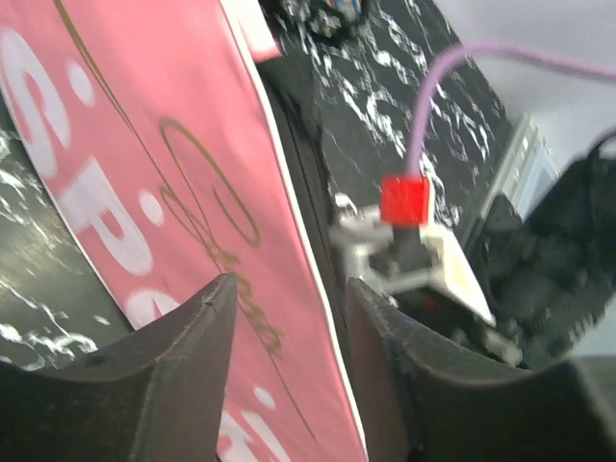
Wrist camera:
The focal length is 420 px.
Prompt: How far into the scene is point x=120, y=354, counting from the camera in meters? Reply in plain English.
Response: Along the camera's viewing axis, point x=120, y=354 is 0.077 metres out.

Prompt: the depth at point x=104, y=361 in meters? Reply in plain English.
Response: Along the camera's viewing axis, point x=104, y=361 is 0.071 metres out.

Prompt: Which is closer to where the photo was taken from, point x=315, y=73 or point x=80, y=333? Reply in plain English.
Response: Of point x=315, y=73 and point x=80, y=333, the camera is closer to point x=80, y=333.

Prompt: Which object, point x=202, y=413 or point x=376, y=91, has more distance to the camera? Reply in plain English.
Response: Of point x=202, y=413 and point x=376, y=91, the camera is farther from point x=376, y=91.

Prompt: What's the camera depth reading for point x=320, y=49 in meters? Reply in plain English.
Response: The camera depth at point x=320, y=49 is 0.497 metres.

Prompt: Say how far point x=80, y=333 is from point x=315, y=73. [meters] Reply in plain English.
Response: The straight-line distance between point x=80, y=333 and point x=315, y=73 is 0.364 metres.

